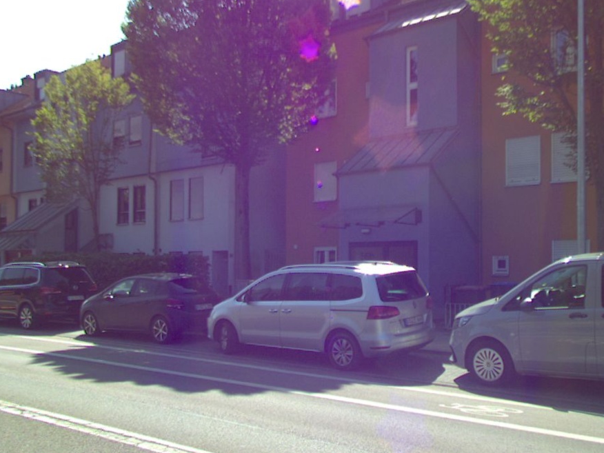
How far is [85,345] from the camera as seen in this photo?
15.1 m

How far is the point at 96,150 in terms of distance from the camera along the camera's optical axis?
24.5 metres

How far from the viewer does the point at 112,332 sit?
15908 mm

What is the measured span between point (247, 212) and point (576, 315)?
41.6 feet

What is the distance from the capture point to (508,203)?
1826 centimetres

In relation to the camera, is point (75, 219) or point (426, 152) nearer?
point (426, 152)

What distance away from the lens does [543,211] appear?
1762 centimetres

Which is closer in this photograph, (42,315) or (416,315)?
(416,315)

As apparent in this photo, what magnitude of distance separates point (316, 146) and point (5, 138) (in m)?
19.6

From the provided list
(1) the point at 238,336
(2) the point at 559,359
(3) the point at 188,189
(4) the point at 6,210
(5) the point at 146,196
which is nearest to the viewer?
(2) the point at 559,359

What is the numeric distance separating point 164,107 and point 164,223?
8622 millimetres

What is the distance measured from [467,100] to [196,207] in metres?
11.3

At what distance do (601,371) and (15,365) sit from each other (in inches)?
335

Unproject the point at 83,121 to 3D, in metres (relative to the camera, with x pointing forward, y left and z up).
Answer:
(25.77, 8.06, 3.75)

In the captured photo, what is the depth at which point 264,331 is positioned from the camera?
1258 cm

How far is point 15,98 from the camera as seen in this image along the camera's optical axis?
3675 centimetres

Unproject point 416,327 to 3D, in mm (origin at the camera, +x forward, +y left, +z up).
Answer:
(11075, -1860, -1596)

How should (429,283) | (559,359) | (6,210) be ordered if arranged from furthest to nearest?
(6,210) > (429,283) > (559,359)

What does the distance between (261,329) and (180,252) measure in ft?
45.9

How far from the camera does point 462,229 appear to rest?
704 inches

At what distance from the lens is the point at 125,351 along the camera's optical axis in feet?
46.3

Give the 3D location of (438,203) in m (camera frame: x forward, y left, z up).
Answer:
(16.97, -3.38, 0.55)
